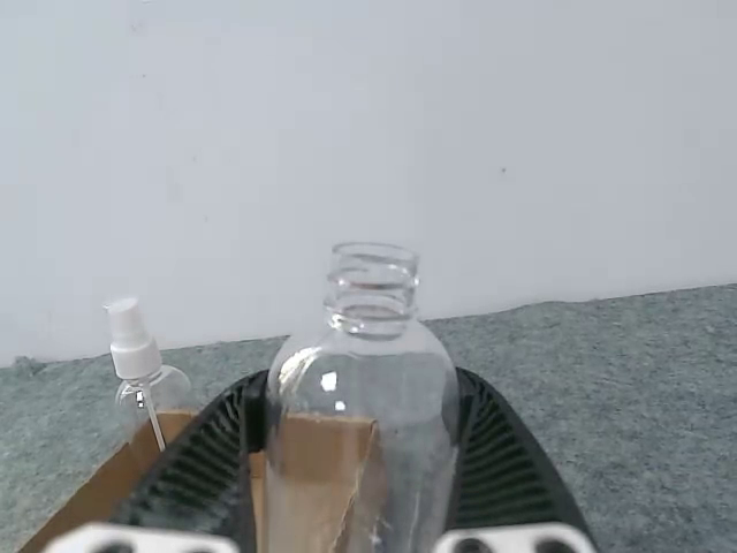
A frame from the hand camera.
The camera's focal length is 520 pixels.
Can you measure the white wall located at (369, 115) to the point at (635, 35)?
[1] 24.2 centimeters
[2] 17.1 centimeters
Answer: 1
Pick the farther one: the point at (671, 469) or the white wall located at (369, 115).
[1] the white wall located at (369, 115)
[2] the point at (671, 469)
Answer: 1
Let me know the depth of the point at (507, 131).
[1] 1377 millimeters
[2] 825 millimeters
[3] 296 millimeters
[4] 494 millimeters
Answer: 4
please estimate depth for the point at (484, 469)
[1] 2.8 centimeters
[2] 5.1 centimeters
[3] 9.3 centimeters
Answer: 3
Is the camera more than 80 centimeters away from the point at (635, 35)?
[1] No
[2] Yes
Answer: 1
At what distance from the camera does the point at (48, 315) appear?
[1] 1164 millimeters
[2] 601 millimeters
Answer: 2
